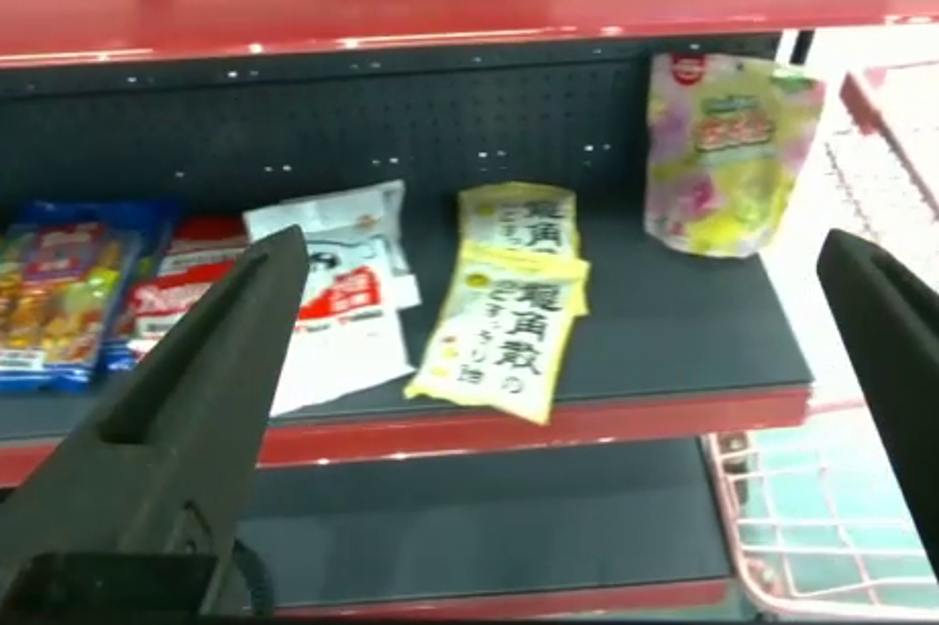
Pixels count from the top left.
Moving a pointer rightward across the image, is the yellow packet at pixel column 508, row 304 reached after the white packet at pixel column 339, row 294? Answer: Yes.
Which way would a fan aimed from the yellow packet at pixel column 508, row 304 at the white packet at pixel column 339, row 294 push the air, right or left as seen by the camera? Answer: Left.
